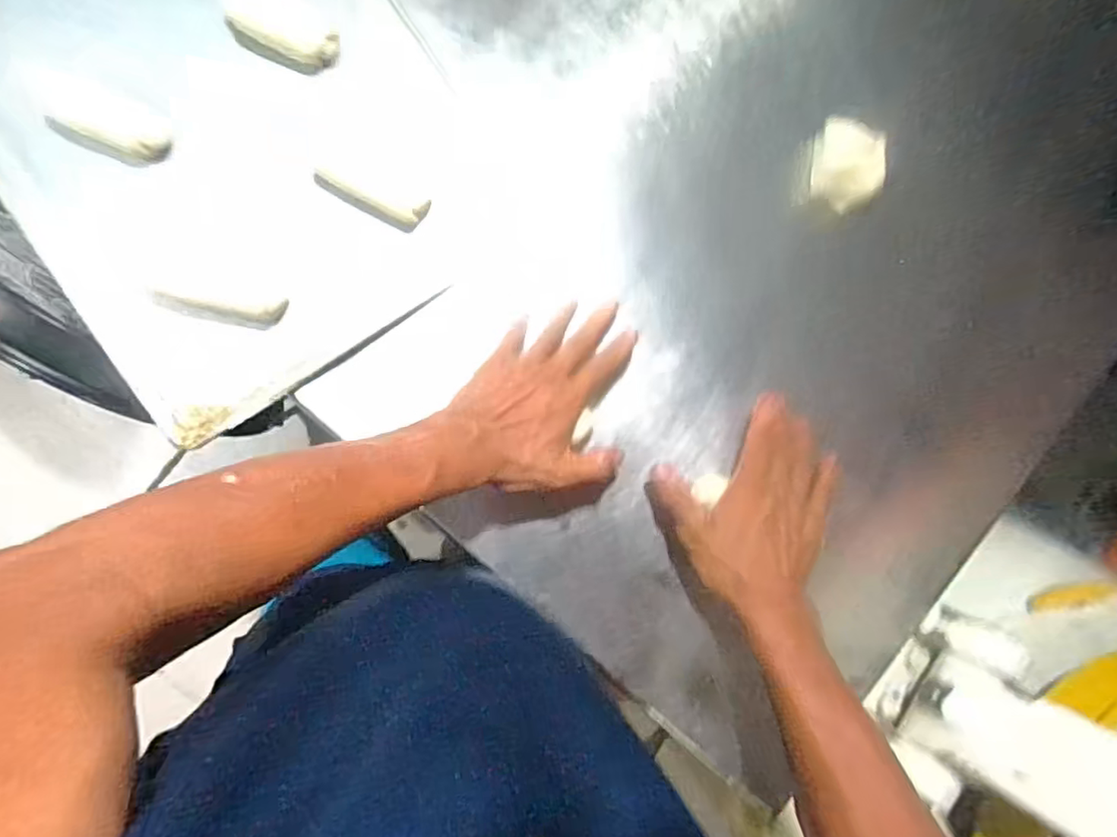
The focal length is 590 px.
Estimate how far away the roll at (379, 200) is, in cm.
46.7
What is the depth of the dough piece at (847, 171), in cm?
51.4
